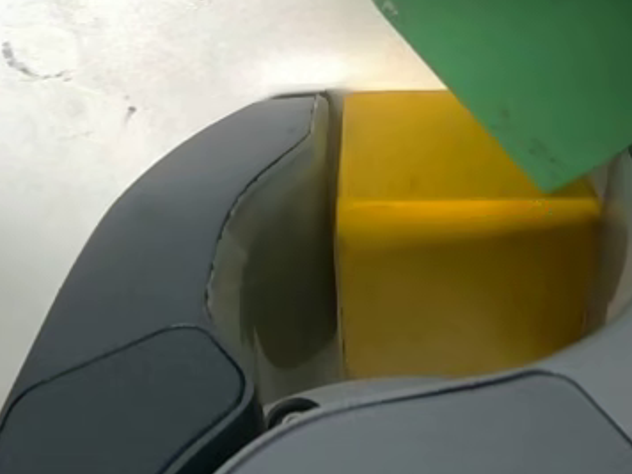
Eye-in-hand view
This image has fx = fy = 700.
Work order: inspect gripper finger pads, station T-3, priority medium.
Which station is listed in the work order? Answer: T-3
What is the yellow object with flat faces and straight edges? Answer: A yellow block
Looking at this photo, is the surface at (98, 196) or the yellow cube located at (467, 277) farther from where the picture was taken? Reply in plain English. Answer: Of the surface at (98, 196) and the yellow cube located at (467, 277), the one sitting further away is the surface at (98, 196).
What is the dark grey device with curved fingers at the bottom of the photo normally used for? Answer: It is used to grasp and hold things so they can be picked up and moved.
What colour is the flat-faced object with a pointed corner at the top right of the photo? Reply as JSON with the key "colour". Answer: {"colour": "green"}
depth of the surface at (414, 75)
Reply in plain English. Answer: From the viewpoint of this photo, the surface at (414, 75) is 13.3 cm away.
